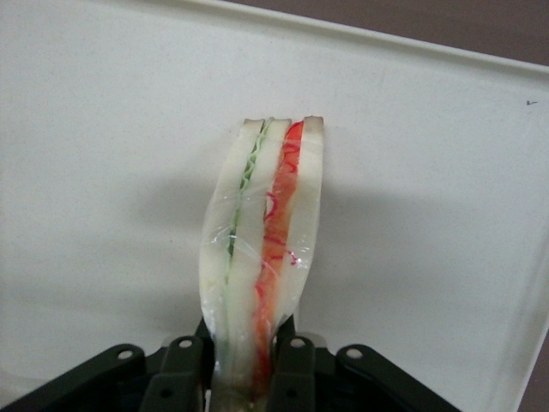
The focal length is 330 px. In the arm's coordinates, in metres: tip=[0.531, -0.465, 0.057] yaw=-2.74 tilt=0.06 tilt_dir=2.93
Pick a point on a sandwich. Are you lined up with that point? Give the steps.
Sandwich: at (262, 249)
Spot straight below the gripper: (252, 317)
Error right in the picture ≈ 0.005 m
Error up in the picture ≈ 0.042 m
Picture right, in the arm's axes = (cos(yaw), sin(yaw)) = (cos(-2.74), sin(-2.74)) = (-0.920, -0.391)
Picture up, in the arm's axes = (-sin(yaw), cos(yaw)) = (0.391, -0.920)
Move = error right × picture right + error up × picture up = 0.005 × (-0.920, -0.391) + 0.042 × (0.391, -0.920) = (0.012, -0.041) m
Goal = tip + move = (0.531, -0.465) + (0.012, -0.041) = (0.543, -0.506) m
Length of the move = √(0.012² + (-0.041)²) = 0.043 m
Lined up (within 0.02 m)? 0.043 ≥ 0.02, so no
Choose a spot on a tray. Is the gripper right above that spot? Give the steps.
Tray: at (103, 172)
Spot straight below the gripper: (252, 317)
Error right in the picture ≈ -0.086 m
Error up in the picture ≈ 0.068 m
Picture right, in the arm's axes = (cos(yaw), sin(yaw)) = (cos(-2.74), sin(-2.74)) = (-0.920, -0.391)
Picture up, in the arm's axes = (-sin(yaw), cos(yaw)) = (0.391, -0.920)
Move = error right × picture right + error up × picture up = -0.086 × (-0.920, -0.391) + 0.068 × (0.391, -0.920) = (0.106, -0.029) m
Goal = tip + move = (0.531, -0.465) + (0.106, -0.029) = (0.637, -0.494) m
Length of the move = √(0.106² + (-0.029)²) = 0.110 m
Lined up (within 0.02 m)? 0.110 ≥ 0.02, so no
